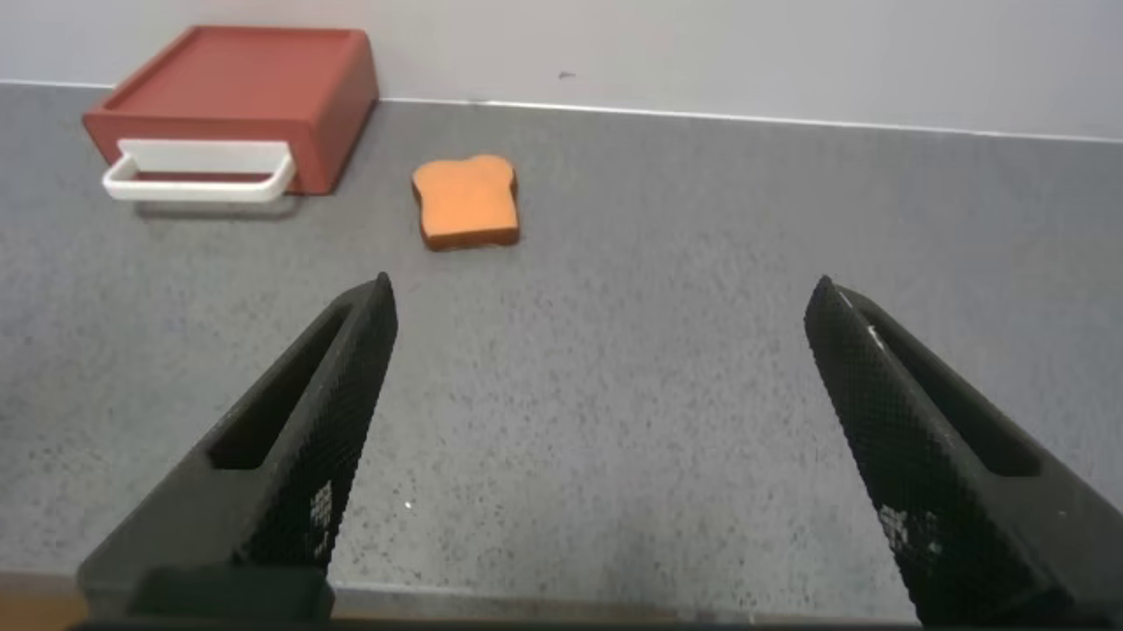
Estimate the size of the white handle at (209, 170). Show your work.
Real size: about 15.6 cm
Edge pixels: (109, 169), (294, 172)
Size in pixels = sqrt((294 - 109)^2 + (172 - 169)^2) = 185 px
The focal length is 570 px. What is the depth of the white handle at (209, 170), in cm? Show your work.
Depth = focal length * real size / size in pixels = 570 * 15.6 / 185 = 48.1 cm
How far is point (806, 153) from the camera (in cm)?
62.6
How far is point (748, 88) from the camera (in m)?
0.65
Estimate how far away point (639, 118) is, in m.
0.67
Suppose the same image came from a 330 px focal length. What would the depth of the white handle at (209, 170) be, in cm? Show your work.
Depth = focal length * real size / size in pixels = 330 * 15.6 / 185 = 27.8 cm
